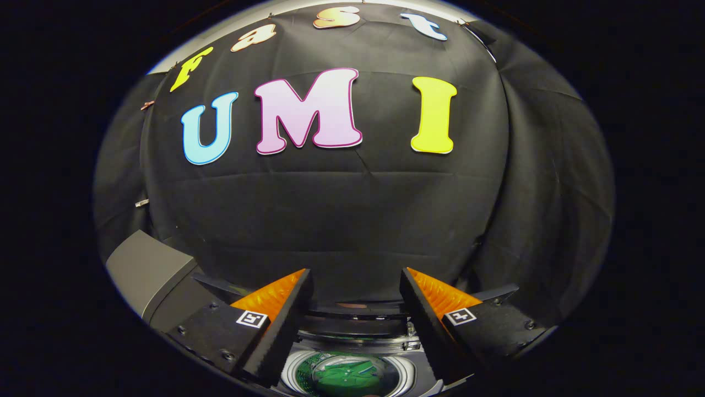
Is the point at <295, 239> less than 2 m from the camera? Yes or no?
yes
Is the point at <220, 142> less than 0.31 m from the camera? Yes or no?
no
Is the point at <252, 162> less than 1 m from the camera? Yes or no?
yes
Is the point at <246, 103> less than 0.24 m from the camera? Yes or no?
no
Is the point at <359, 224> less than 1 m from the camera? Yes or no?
yes
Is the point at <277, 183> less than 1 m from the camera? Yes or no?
yes
